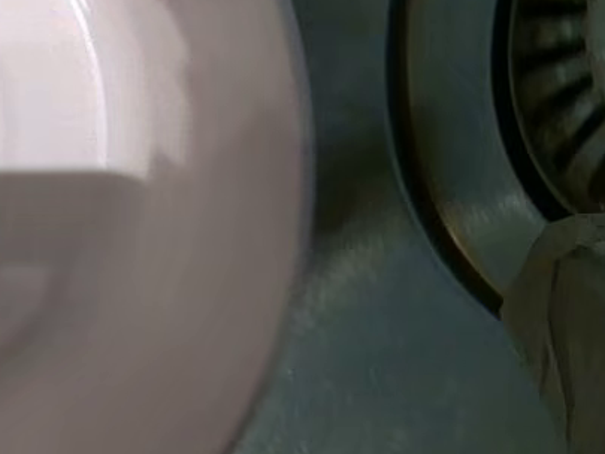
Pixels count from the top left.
Along the camera's viewing axis, the spot at (12, 148) is 15 cm out.
The camera sees the spot at (410, 54) at a depth of 17 cm.
Straight-line distance, the spot at (457, 238) to the spot at (537, 450): 4 cm.
The depth at the spot at (595, 188) is 18 cm.
The spot at (595, 188) and the spot at (12, 148) are 10 cm apart.
In camera coordinates, the spot at (457, 238) has a depth of 18 cm.
The Euclidean distance from the spot at (402, 60) to the spot at (398, 115) measures 1 cm.
Seen from the camera, the spot at (402, 60) lies at a depth of 17 cm.
